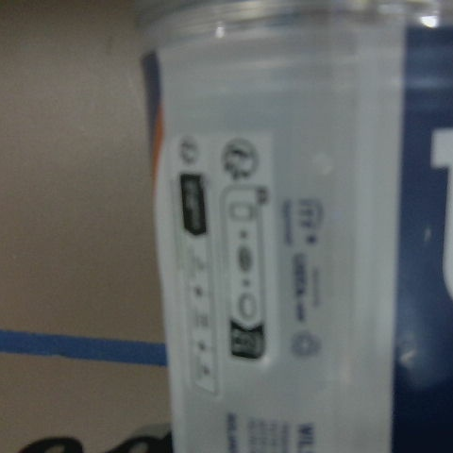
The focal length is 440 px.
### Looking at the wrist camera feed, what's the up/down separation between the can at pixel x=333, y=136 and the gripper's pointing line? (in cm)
8.2 centimeters up

